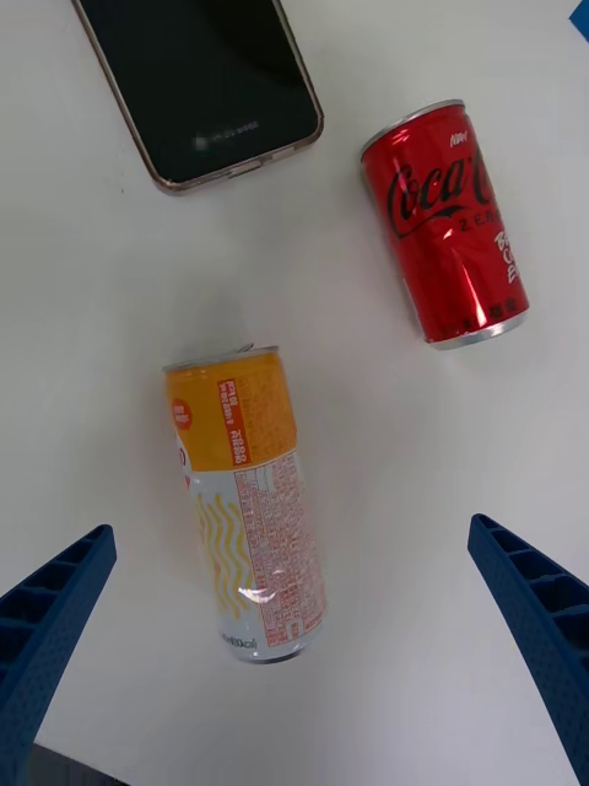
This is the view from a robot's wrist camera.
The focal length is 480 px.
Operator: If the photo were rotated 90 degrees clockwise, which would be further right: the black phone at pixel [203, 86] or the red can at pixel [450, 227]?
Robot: the black phone
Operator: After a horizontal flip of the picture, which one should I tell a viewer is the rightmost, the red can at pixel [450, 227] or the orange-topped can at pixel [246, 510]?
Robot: the orange-topped can
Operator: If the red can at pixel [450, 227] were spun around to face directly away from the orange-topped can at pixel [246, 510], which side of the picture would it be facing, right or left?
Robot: right
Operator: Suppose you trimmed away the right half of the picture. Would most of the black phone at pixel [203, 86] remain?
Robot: yes
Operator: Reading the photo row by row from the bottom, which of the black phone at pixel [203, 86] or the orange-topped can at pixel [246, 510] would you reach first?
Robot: the orange-topped can
